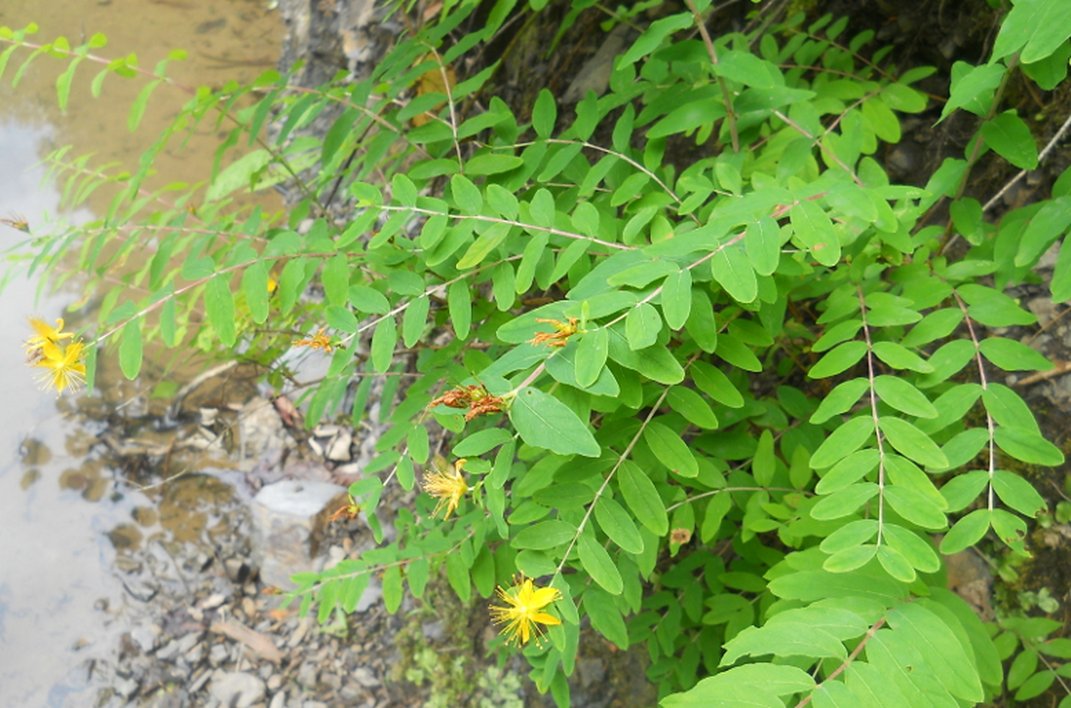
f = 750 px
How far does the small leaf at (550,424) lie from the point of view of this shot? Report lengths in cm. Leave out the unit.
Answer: 25.4
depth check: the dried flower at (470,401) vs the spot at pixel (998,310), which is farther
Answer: spot at pixel (998,310)
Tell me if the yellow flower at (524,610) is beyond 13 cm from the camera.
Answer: yes
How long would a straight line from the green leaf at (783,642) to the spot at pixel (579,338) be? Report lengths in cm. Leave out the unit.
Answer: 12.4
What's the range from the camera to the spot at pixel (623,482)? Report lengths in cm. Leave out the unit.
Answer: 31.7
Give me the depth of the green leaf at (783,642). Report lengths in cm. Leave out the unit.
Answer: 25.0
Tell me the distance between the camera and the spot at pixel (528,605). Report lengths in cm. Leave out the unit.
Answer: 27.2
